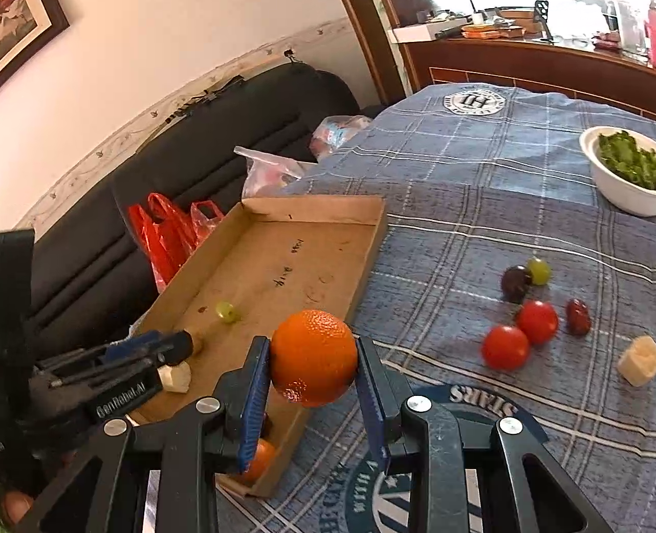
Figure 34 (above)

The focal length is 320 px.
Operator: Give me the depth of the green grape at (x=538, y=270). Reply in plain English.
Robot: The green grape at (x=538, y=270) sits about 221 mm away.
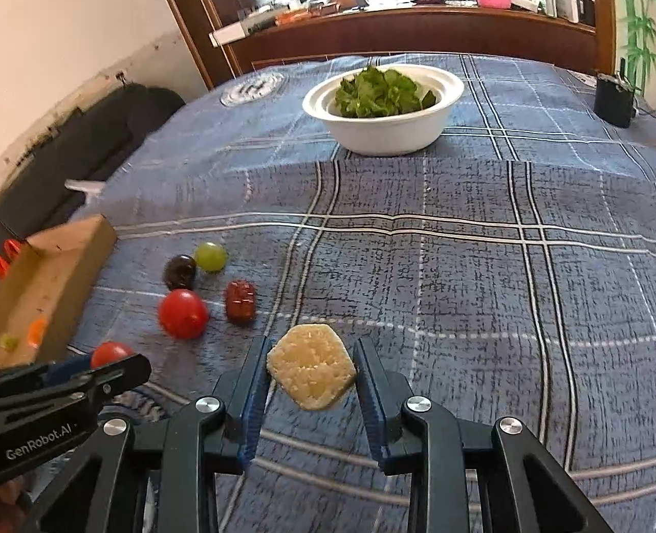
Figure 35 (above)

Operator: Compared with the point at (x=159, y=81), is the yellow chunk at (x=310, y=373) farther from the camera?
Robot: Nope
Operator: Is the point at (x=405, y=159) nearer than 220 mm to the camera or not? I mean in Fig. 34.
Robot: Nope
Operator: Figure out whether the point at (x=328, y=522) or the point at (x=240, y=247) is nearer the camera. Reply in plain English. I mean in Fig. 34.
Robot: The point at (x=328, y=522) is closer.
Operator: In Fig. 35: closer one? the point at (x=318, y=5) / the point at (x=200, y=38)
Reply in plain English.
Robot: The point at (x=318, y=5) is the nearer one.
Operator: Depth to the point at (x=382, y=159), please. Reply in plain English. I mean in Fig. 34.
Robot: Its depth is about 459 mm.
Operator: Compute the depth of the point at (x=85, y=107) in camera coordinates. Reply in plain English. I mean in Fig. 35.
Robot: Its depth is about 938 mm.
